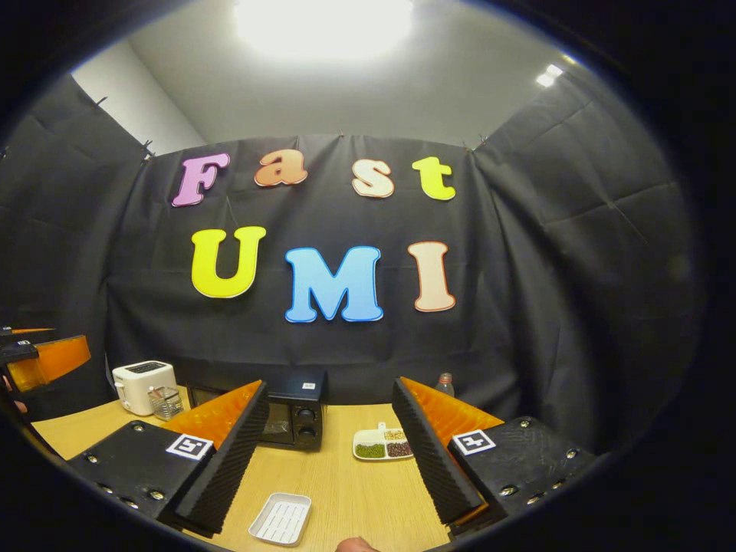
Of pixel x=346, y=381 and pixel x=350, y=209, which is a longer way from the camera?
pixel x=350, y=209

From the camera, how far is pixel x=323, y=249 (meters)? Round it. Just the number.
0.91

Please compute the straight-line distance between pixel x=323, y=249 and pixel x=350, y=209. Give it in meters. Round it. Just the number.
0.23

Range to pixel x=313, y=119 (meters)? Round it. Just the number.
1.84

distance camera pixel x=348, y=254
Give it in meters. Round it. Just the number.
0.92

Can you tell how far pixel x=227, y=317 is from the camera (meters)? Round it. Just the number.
0.79

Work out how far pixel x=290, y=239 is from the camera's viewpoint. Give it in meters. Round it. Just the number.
0.90

